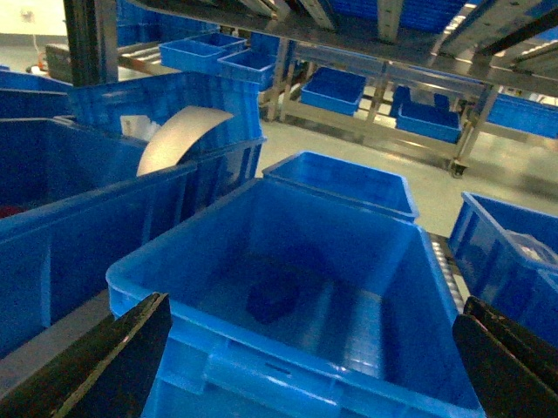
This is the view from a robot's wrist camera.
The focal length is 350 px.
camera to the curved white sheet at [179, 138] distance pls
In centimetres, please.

63.4 cm.

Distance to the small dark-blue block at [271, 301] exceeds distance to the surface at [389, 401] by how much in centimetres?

26.7 cm.

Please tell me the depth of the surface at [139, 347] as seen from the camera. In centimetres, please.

8.1 cm.

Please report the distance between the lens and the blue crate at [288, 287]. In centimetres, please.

54.4 cm.

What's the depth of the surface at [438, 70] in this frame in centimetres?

84.4 cm.

